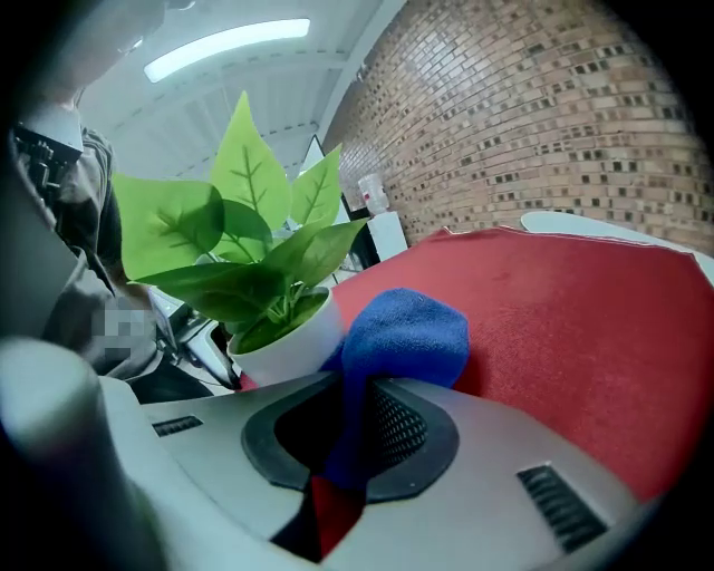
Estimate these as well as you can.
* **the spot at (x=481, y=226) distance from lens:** 1.30m
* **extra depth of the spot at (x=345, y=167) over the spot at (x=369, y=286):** 2.44m
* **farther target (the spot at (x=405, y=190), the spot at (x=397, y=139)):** the spot at (x=405, y=190)
